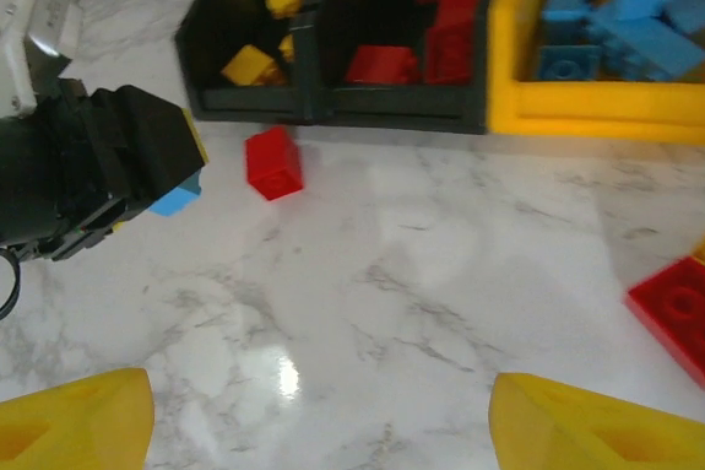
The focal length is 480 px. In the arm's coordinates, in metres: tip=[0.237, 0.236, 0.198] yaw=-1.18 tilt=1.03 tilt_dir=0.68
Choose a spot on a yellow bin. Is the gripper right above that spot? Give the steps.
Yellow bin: pixel (601, 108)
Going straight down, the gripper lands at: (481, 456)
Error right in the image ≈ 0.092 m
Error up in the image ≈ 0.156 m
Image right, in the arm's axes = (cos(yaw), sin(yaw)) = (cos(-1.18), sin(-1.18)) = (0.381, -0.925)
Image up, in the arm's axes = (-sin(yaw), cos(yaw)) = (0.925, 0.381)
Move = error right × image right + error up × image up = 0.092 × (0.381, -0.925) + 0.156 × (0.925, 0.381) = (0.179, -0.026) m
Target = tip + move = (0.237, 0.236) + (0.179, -0.026) = (0.416, 0.210) m
Length of the move = √(0.179² + (-0.026)²) = 0.181 m
Lined up (within 0.02 m)? 0.181 ≥ 0.02, so no
